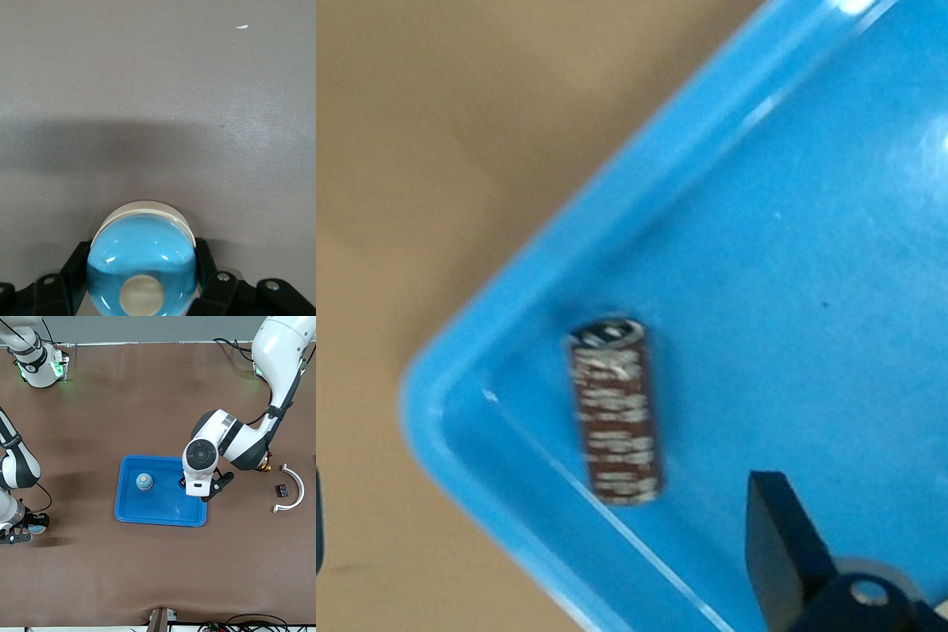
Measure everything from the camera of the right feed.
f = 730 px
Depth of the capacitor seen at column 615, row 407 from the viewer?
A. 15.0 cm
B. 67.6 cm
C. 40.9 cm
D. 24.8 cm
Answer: D
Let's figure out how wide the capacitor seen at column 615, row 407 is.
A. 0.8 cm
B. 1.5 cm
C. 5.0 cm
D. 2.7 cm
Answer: D
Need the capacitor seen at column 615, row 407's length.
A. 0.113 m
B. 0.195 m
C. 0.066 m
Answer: C
